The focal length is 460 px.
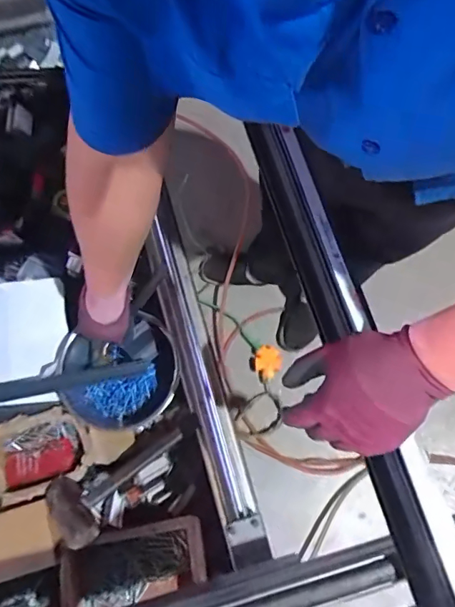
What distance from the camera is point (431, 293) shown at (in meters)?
1.670

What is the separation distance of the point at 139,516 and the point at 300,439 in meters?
0.723

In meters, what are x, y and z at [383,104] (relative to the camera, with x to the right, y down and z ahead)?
(0.111, -0.142, 0.328)

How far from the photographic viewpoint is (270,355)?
1486mm

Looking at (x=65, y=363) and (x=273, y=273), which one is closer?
(x=65, y=363)

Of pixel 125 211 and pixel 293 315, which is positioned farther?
pixel 293 315

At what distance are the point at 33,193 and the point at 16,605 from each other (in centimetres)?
76.1

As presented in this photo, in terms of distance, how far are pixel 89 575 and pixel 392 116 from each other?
0.785 m

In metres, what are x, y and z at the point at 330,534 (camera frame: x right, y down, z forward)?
(0.299, 0.672, 1.339)

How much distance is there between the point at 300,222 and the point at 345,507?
3.550 feet

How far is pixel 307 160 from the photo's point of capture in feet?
1.820

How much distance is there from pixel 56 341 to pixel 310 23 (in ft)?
3.744

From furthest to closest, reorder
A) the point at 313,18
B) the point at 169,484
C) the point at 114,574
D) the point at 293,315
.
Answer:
1. the point at 293,315
2. the point at 169,484
3. the point at 114,574
4. the point at 313,18

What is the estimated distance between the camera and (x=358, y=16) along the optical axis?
259 mm

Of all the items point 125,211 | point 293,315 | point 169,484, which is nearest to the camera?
point 125,211

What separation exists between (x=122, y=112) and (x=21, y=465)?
679 mm

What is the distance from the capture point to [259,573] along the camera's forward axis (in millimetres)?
555

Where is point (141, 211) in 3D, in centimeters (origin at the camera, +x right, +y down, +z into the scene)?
(-10.5, -11.2, 56.1)

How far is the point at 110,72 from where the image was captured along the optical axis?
1.239 ft

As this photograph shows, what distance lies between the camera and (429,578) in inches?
19.11

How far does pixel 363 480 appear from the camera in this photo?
1392 mm

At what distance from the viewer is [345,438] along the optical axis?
46.2 cm

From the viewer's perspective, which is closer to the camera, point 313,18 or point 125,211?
point 313,18
